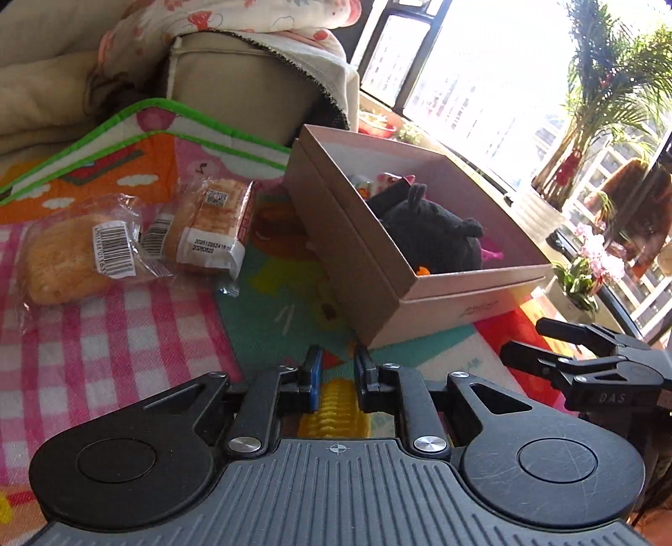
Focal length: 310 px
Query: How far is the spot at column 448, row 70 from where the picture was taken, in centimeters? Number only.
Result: 201
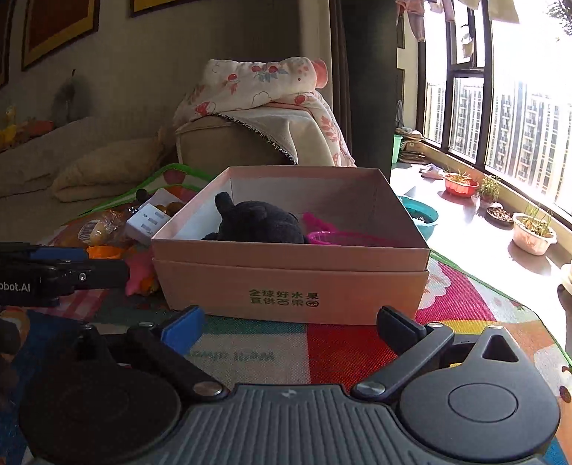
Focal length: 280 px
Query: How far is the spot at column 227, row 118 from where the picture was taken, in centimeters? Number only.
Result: 44
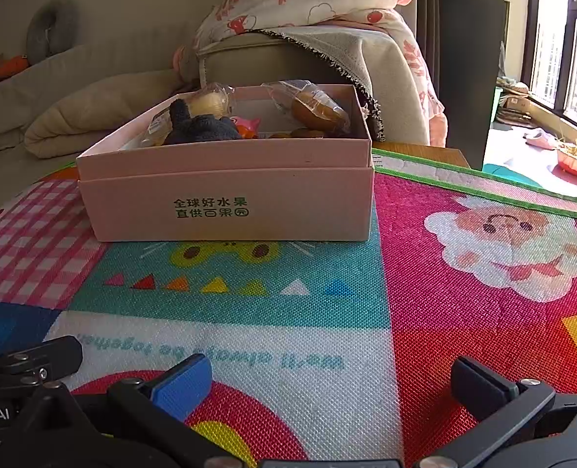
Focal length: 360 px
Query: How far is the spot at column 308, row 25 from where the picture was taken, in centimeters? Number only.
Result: 46
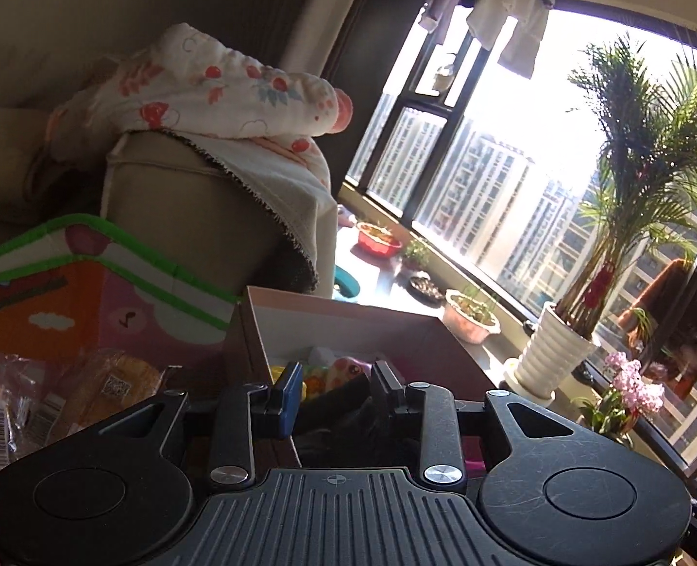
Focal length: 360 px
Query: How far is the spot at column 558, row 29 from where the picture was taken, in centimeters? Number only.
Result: 166
